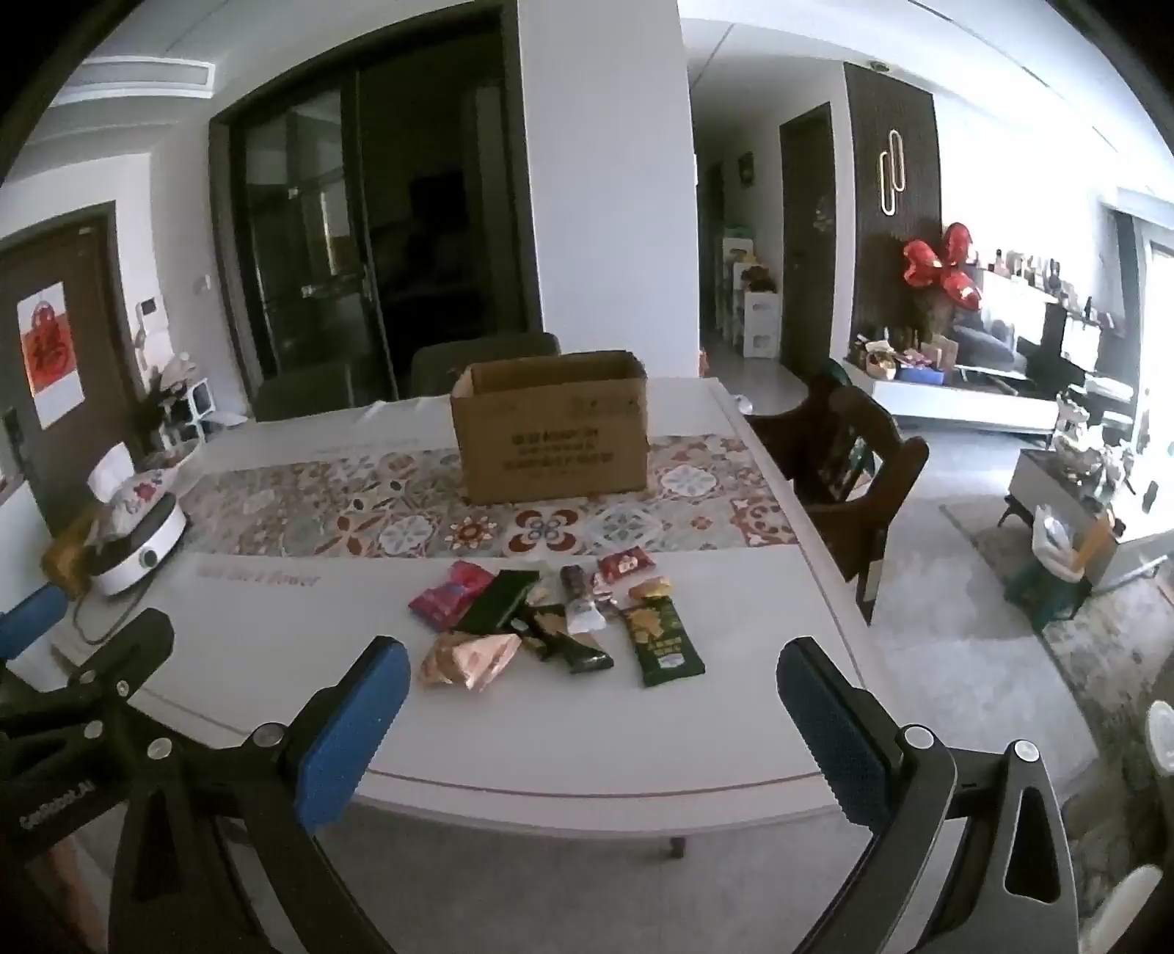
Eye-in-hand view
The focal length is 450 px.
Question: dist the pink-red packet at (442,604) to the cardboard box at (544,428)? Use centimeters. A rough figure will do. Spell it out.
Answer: Twenty-three centimetres

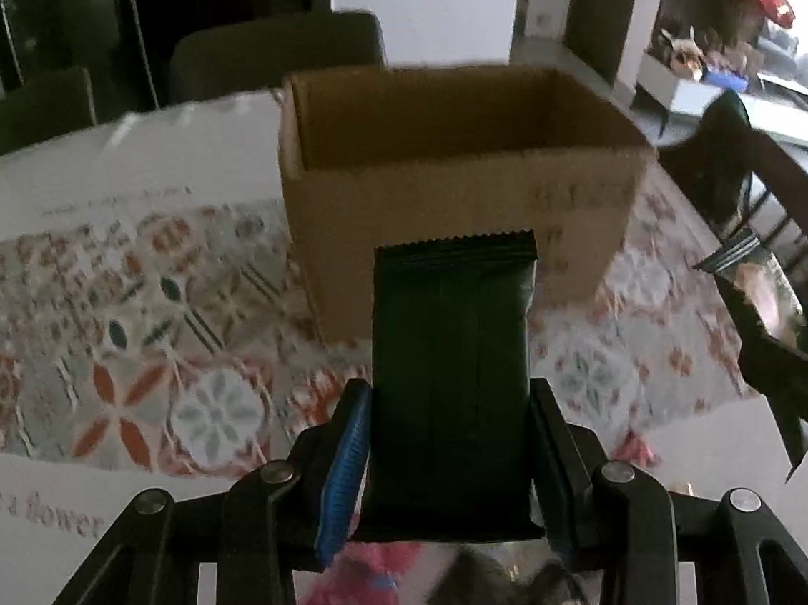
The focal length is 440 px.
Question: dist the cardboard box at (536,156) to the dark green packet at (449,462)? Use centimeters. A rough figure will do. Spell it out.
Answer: Seventeen centimetres

